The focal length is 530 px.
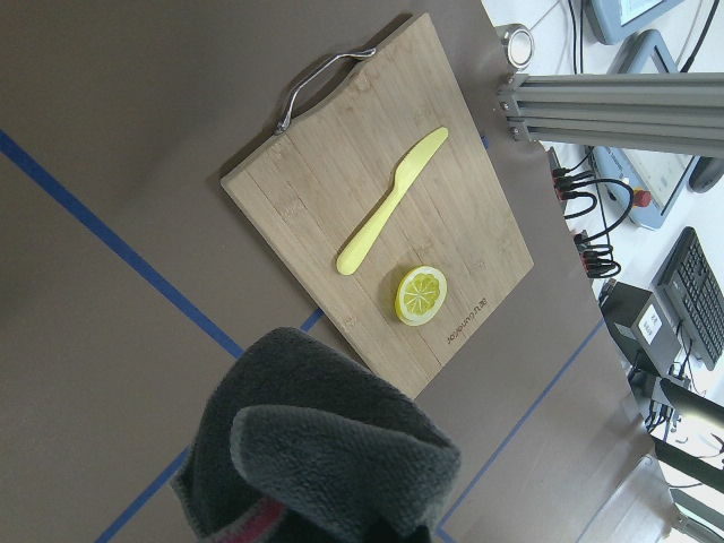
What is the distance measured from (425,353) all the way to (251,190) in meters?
0.277

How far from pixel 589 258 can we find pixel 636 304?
19.2cm

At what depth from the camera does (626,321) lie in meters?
0.960

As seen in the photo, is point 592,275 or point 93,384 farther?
point 592,275

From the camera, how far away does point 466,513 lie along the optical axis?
2.450ft

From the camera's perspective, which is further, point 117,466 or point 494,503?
point 494,503

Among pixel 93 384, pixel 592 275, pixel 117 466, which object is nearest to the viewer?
pixel 93 384

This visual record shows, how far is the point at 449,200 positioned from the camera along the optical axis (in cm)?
54.2

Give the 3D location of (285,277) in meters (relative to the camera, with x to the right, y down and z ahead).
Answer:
(-0.070, 0.003, 0.477)

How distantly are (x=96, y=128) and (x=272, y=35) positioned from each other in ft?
0.491

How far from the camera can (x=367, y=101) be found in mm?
455

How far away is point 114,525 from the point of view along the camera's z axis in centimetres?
45.1

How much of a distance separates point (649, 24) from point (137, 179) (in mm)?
833

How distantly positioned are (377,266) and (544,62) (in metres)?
0.433

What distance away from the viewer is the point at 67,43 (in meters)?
0.339

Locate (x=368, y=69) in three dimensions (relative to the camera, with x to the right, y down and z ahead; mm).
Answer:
(5, -174, 447)

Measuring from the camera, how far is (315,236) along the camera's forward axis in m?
0.464

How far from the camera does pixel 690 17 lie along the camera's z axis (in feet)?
2.930

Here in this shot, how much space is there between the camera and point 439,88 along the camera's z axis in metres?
0.495

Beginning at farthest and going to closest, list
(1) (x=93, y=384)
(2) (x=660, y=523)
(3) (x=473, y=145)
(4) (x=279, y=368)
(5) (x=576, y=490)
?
(2) (x=660, y=523), (5) (x=576, y=490), (3) (x=473, y=145), (1) (x=93, y=384), (4) (x=279, y=368)

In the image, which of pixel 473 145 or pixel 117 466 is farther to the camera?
pixel 473 145

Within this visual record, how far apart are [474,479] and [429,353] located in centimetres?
25.8

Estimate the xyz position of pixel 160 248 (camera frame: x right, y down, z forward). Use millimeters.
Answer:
(-157, -20, 408)
